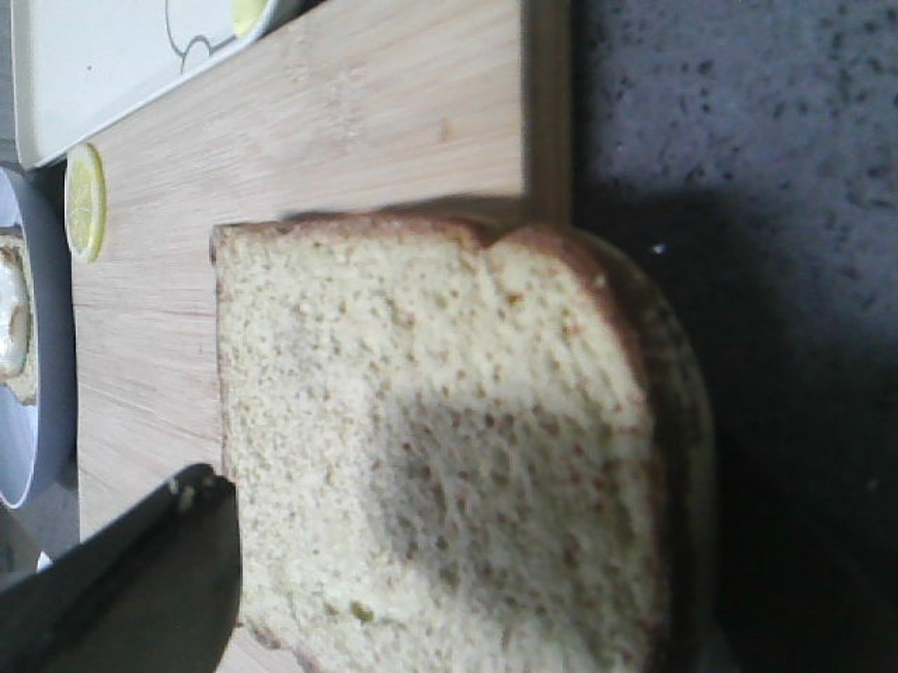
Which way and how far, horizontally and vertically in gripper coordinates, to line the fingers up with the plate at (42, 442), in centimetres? Move the gripper 23.9 centimetres left and 13.8 centimetres down.
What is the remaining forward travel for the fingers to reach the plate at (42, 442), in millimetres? 256 millimetres or so.
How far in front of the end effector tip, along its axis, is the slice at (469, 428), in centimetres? Roughly 1.4 centimetres ahead of the tips.
